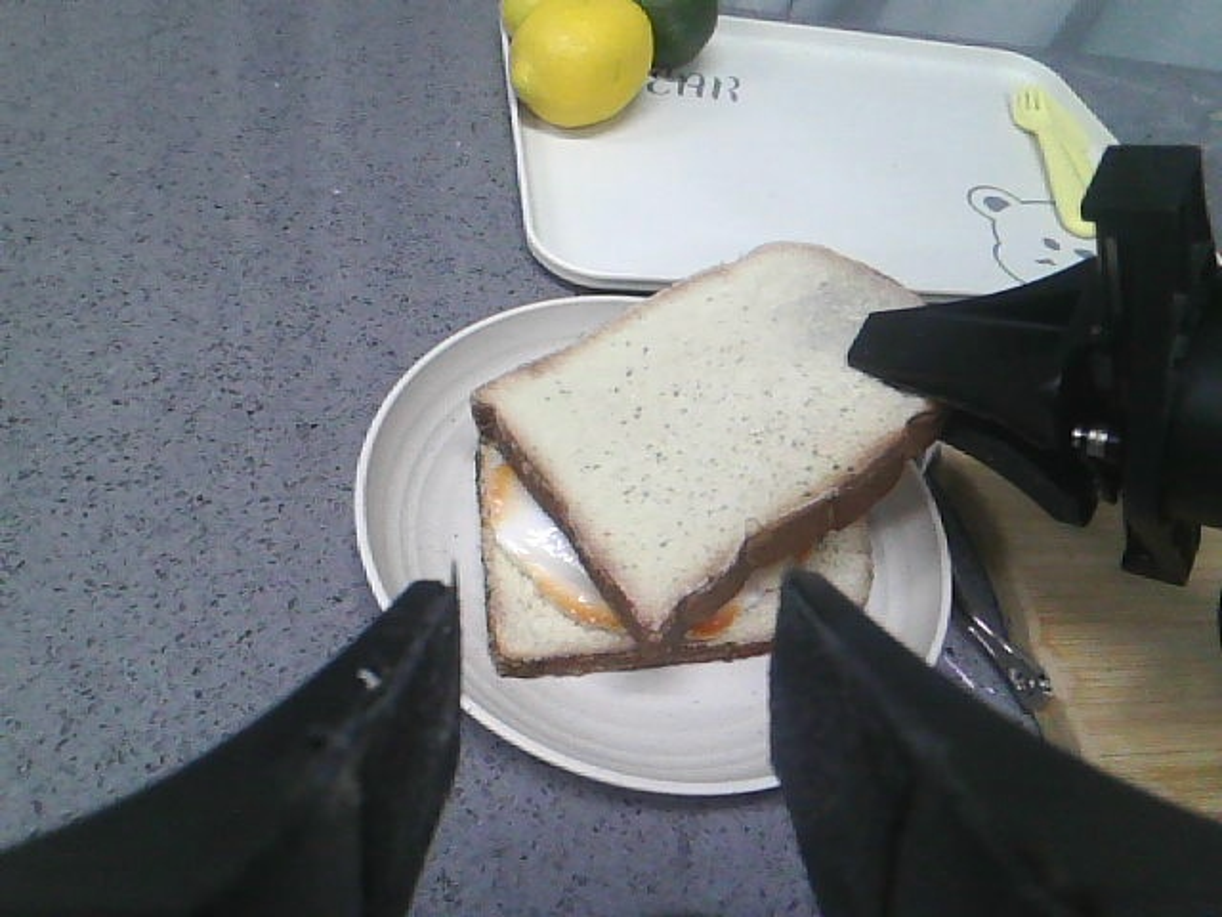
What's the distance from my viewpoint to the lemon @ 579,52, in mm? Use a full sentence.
From where the picture was taken, the lemon @ 579,52 is about 464 millimetres away.

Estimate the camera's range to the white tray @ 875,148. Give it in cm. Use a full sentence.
In camera coordinates, the white tray @ 875,148 has a depth of 55.0 centimetres.

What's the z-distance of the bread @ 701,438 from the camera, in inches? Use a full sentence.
Seen from the camera, the bread @ 701,438 lies at a depth of 11.4 inches.

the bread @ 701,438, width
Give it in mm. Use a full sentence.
The span of the bread @ 701,438 from edge to edge is 140 millimetres.

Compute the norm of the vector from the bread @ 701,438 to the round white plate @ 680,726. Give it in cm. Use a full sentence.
Measured point to point, the bread @ 701,438 and the round white plate @ 680,726 are 8.8 centimetres apart.

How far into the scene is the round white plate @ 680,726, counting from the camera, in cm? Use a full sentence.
The range from the camera to the round white plate @ 680,726 is 28.7 centimetres.

